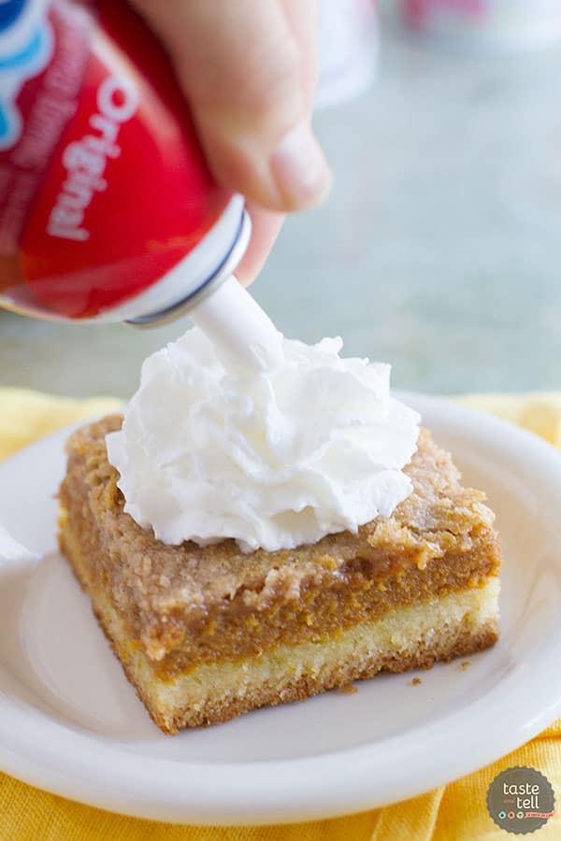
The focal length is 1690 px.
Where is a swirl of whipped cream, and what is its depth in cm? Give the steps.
Location: (261, 445)
Edges: (109, 450), (415, 442)
Apparent size = √((415 − 109)² + (450 − 442)²) = 306 px
Real size ≈ 6.2 cm
Depth = focal length × real size / apparent size = 1690 × 6.2 / 306 = 34.2 cm
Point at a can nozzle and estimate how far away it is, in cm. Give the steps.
Location: (237, 326)
Edges: (208, 295), (273, 363)
Apparent size = √((273 − 208)² + (363 − 295)²) = 94 px
Real size ≈ 1.8 cm
Depth = focal length × real size / apparent size = 1690 × 1.8 / 94 = 32.4 cm
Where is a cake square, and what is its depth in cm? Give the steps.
Location: (280, 595)
Edges: (93, 595), (496, 588)
Apparent size = √((496 − 93)² + (595 − 588)²) = 403 px
Real size ≈ 8.1 cm
Depth = focal length × real size / apparent size = 1690 × 8.1 / 403 = 34.0 cm
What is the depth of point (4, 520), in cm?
39.2
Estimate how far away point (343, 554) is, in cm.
33.4
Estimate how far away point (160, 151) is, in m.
0.279
